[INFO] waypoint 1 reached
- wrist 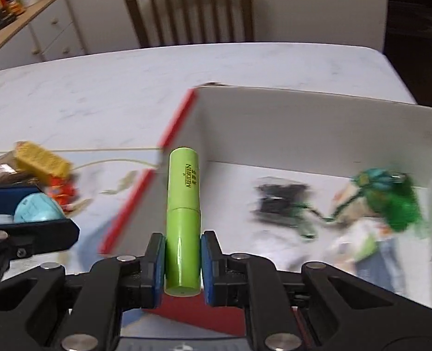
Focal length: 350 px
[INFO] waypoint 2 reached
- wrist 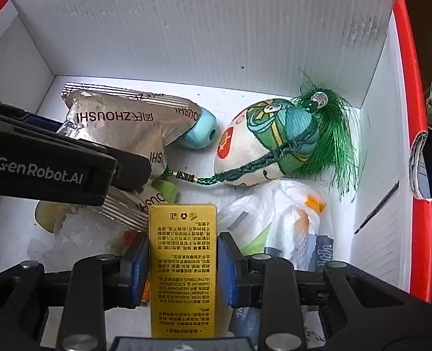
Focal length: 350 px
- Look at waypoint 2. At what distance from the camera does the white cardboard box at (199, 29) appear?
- Approx. 21.8 cm.
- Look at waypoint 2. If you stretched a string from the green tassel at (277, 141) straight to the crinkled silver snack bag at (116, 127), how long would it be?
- Approx. 8.9 cm.
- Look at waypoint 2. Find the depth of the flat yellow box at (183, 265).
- Approx. 13.4 cm.
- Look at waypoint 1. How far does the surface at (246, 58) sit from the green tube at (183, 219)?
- Approx. 51.1 cm.
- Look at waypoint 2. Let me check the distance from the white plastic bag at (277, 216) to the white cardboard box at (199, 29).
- Approx. 13.4 cm.
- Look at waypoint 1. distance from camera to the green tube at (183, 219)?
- Approx. 14.1 cm.
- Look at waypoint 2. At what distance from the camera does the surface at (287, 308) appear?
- Approx. 7.1 cm.
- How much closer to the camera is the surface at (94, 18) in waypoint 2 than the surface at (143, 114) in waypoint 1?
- 29.5 cm.
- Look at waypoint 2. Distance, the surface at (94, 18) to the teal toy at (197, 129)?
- Approx. 11.2 cm.
